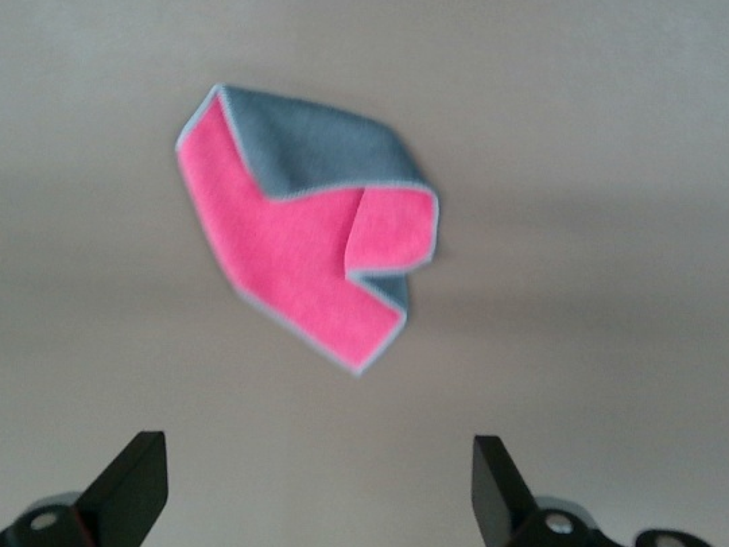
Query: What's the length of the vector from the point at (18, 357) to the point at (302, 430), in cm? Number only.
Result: 27.2
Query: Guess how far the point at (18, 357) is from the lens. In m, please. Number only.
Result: 0.478
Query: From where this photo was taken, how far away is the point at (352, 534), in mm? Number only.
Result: 544
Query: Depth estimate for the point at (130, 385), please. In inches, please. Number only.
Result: 19.2
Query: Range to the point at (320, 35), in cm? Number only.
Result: 38.8
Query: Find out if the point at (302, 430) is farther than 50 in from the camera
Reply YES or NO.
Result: NO
